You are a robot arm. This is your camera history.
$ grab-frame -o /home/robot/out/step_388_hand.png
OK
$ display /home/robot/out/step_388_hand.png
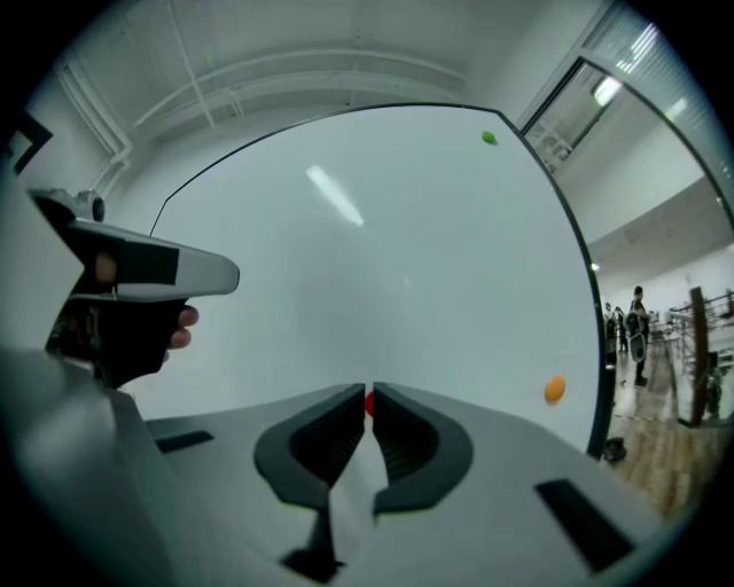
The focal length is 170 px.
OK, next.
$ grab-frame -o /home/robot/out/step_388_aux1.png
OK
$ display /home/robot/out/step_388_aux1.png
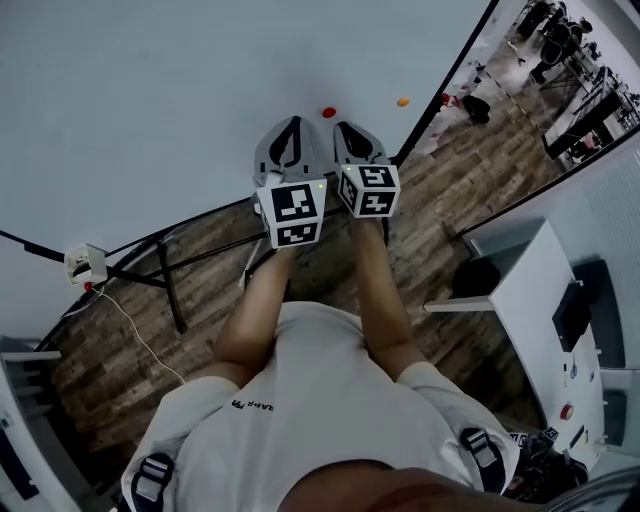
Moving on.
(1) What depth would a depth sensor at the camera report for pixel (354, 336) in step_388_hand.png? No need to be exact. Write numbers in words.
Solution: seventeen centimetres
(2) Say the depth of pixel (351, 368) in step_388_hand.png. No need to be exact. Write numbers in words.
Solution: sixteen centimetres
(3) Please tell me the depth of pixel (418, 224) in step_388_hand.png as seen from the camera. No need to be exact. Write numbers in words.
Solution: nineteen centimetres
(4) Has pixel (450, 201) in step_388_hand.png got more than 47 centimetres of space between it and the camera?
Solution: no
